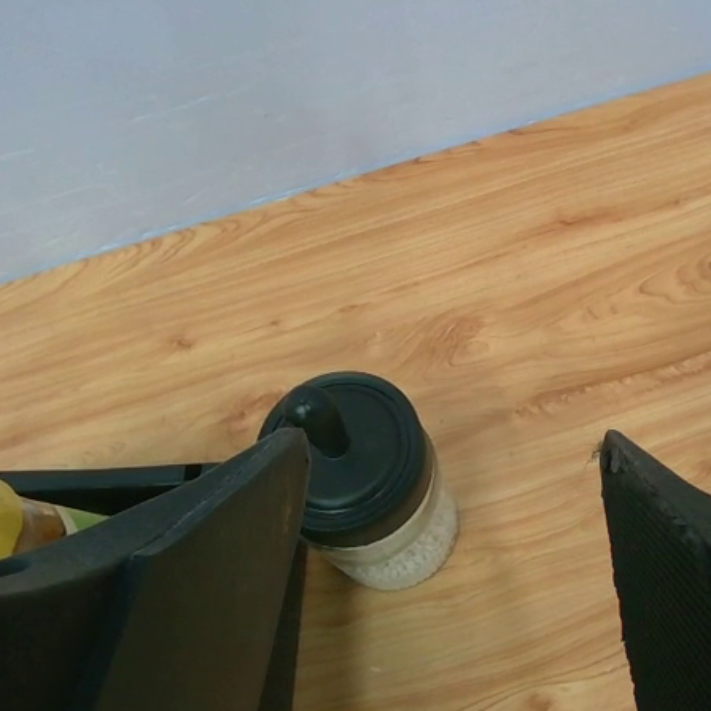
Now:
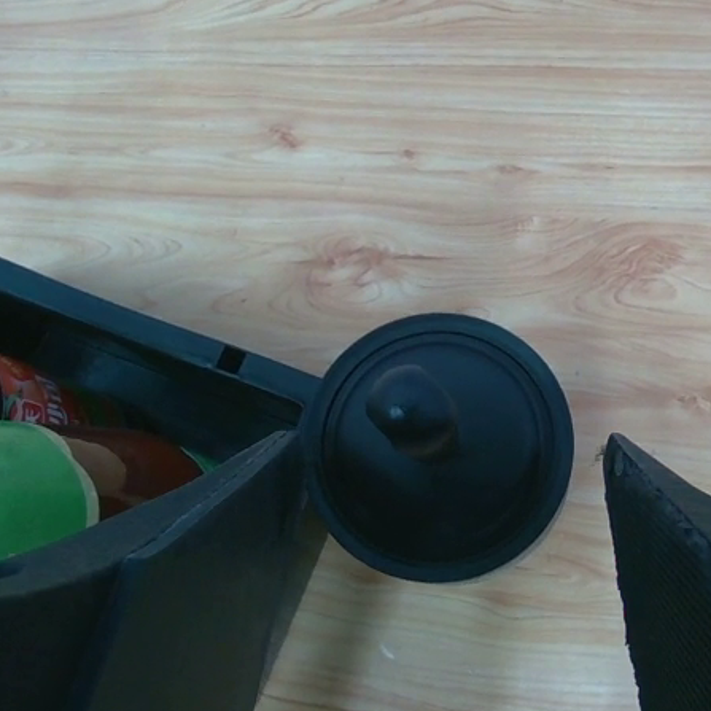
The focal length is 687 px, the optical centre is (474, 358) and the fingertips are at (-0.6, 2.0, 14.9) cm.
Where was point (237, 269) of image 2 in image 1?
[173, 444]
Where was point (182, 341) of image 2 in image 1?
[149, 475]
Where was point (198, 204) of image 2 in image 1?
[128, 410]
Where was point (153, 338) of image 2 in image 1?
[125, 481]
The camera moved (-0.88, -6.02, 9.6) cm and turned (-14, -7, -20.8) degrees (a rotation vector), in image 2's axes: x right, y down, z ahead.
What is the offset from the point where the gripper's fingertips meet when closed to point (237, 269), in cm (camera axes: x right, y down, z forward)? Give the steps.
Match in image 1: (173, 444)
Lens distortion: small
Without the rotation = (173, 444) rotated by (14, 7, 20.8) degrees = (282, 184)
Parallax in y = 184 - 269 = -85 px
Pixels from centre = 184 - 358 = -174 px
Depth = (focal length · move down - pixels from centre · move ahead) / parallax = (687 · (-6.02) - (-174) · 9.6) / (-85) = (-4135.74 - (-1670.4)) / (-85) = -2465.34 / (-85) = 29.0 cm
Right of the camera = (x - centre x) · depth / focal length = (237 - 474) · 29.0 / 687 = -10.0 cm
Down from the camera = (y - centre y) · depth / focal length = (269 - 358) · 29.0 / 687 = -3.8 cm
From the fingertips = (right, down, depth) - fingertips = (-10.0, -3.8, 29.0) - (-0.6, 2.0, 14.9) = (-9.4, -5.8, 14.1) cm
Between the fingers? no
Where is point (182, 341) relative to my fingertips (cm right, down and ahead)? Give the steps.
Match in image 1: (149, 475)
Lens distortion: small
Without the rotation = (149, 475) rotated by (14, 7, 20.8) degrees = (254, 205)
Parallax in y = 205 - 341 = -136 px
Pixels from centre = 205 - 358 = -153 px
Depth = (focal length · move down - pixels from centre · move ahead) / parallax = (687 · (-6.02) - (-153) · 9.6) / (-136) = (-4135.74 - (-1468.8)) / (-136) = -2666.94 / (-136) = 19.6 cm
Right of the camera = (x - centre x) · depth / focal length = (182 - 474) · 19.6 / 687 = -8.3 cm
Down from the camera = (y - centre y) · depth / focal length = (341 - 358) · 19.6 / 687 = -0.5 cm
From the fingertips = (right, down, depth) - fingertips = (-8.3, -0.5, 19.6) - (-0.6, 2.0, 14.9) = (-7.7, -2.5, 4.7) cm
Between the fingers? no
